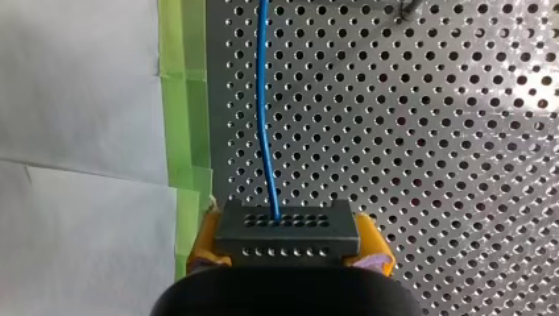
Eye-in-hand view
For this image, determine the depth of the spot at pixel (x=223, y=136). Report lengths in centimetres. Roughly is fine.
42 centimetres.
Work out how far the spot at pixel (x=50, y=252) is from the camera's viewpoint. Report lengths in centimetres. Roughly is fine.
51 centimetres.
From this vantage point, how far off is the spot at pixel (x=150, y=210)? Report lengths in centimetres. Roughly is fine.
46 centimetres.
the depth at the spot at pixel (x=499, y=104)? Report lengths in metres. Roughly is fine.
0.36 metres.
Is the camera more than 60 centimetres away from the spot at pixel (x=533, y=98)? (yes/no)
No.
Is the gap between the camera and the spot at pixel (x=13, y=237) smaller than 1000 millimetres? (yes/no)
Yes.
